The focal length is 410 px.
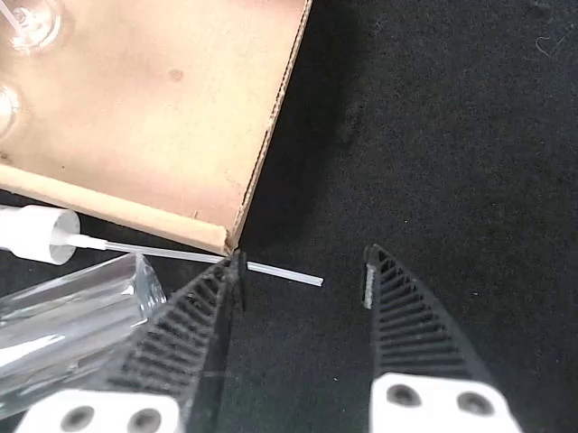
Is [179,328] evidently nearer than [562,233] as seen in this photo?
Yes

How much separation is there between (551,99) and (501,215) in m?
0.07

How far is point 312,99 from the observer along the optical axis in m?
0.20

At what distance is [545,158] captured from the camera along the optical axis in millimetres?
201

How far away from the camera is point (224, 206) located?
185 millimetres

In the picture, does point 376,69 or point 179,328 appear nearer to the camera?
point 179,328

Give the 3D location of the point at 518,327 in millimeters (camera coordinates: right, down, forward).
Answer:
(106, 52, 186)

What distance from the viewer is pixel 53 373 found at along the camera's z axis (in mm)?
167

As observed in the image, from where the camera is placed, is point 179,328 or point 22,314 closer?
point 179,328

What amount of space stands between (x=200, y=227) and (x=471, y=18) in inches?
7.07

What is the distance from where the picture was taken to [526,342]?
18.6 cm

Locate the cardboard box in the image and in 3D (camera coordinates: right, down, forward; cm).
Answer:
(180, 116), at (-4.8, -4.5, 19.1)

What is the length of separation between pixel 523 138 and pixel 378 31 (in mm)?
89

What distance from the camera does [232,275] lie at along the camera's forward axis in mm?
119

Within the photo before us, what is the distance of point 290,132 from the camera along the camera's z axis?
0.644 feet

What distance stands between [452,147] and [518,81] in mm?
51

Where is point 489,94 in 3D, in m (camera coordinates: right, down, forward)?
(0.102, -0.059, 0.205)

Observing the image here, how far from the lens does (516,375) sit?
18.3cm
